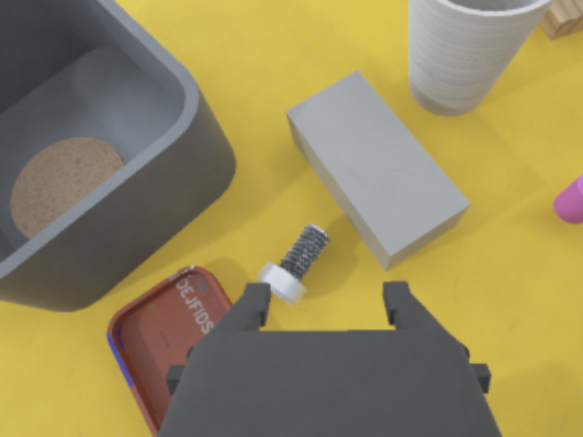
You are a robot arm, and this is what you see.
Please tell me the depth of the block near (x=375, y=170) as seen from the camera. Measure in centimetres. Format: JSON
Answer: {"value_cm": 26.0}
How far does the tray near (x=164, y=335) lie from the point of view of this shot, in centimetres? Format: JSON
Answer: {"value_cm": 28.3}
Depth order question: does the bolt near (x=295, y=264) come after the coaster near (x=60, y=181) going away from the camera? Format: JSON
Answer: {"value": false}
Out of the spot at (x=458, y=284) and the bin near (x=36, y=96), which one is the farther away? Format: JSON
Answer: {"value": "bin near (x=36, y=96)"}
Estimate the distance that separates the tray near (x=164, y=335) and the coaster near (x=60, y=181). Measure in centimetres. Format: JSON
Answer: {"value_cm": 14.7}
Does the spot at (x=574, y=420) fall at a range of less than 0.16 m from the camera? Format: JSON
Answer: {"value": false}
